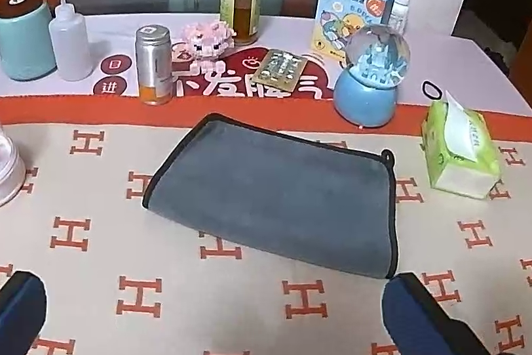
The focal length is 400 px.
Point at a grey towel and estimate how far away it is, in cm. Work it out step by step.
Pixel: (278, 199)
Endpoints: (159, 168), (395, 217)
Span in pixels = √((395 - 159)² + (217 - 168)²) = 241 px
Physical span ≈ 30.0 cm
Depth = focal length × physical span / span in pixels = 400 × 30.0 / 241 = 49.8 cm
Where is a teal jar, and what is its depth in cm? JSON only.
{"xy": [22, 35], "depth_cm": 58.8}
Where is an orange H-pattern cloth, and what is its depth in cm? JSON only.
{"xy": [213, 308], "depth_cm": 39.3}
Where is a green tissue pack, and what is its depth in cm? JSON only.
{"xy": [458, 153], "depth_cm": 47.0}
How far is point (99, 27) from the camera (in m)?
0.781
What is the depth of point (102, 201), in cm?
48.2
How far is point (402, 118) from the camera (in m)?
0.610
